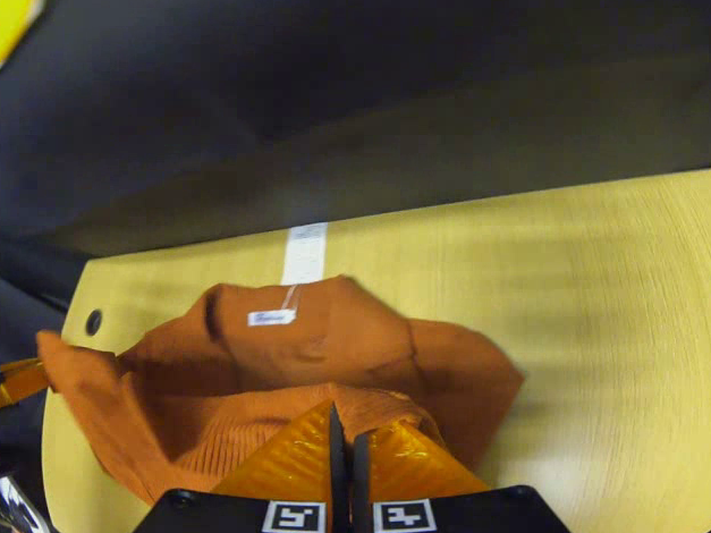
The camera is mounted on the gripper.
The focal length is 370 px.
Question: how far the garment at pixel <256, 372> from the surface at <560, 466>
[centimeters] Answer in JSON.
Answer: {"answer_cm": 29.9}

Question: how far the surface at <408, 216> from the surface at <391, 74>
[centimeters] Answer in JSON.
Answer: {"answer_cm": 22.5}

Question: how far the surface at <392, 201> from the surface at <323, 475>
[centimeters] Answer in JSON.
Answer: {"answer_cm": 30.8}

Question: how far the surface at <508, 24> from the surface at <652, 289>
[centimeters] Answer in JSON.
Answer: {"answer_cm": 27.4}

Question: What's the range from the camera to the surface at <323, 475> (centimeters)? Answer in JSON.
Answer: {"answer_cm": 8.6}

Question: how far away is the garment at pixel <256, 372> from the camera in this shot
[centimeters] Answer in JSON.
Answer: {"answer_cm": 34.8}

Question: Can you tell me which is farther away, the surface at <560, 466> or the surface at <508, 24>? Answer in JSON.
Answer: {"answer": "surface at <560, 466>"}

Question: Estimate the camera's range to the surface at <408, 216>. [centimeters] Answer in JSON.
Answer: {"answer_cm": 38.5}

